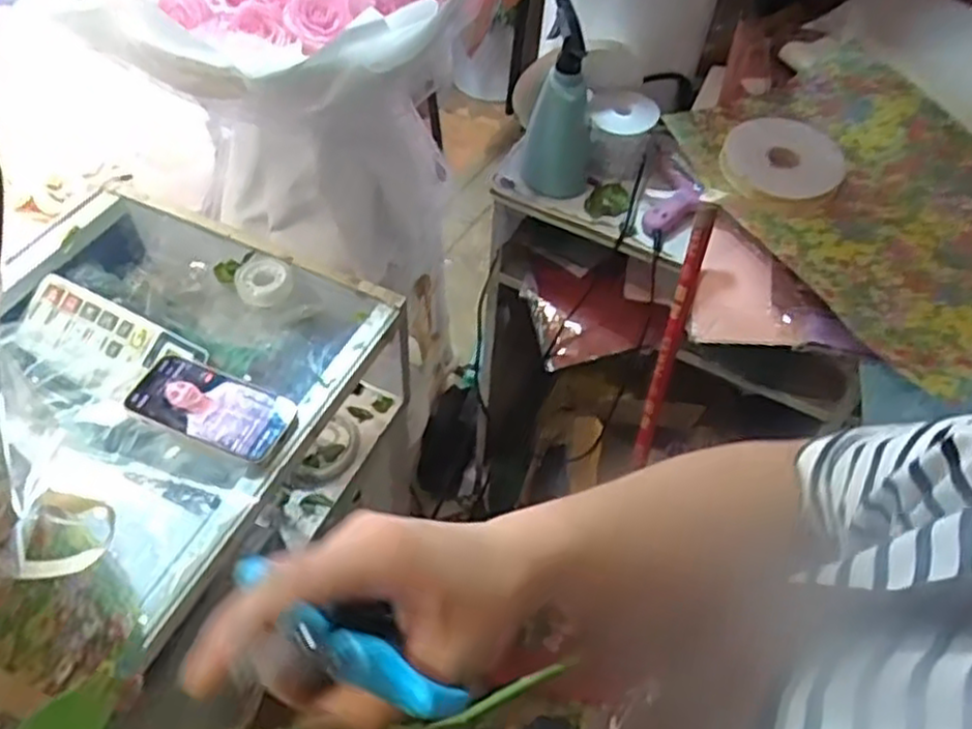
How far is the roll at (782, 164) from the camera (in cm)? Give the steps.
Edge pixels: (719, 154), (846, 165)
Real size across the line of sight: about 16.2 cm
Size in the image = sqrt((846 - 719)^2 + (165 - 154)^2) = 127 px
Focal length: about 770 px
Depth = focal length * real size / size in the image = 770 * 16.2 / 127 = 98.2 cm
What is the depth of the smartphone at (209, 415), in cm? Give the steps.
Edge pixels: (143, 378), (285, 438)
Real size across the line of sight: about 14.1 cm
Size in the image = sqrt((285 - 143)^2 + (438 - 378)^2) = 154 px
Depth = focal length * real size / size in the image = 770 * 14.1 / 154 = 70.5 cm
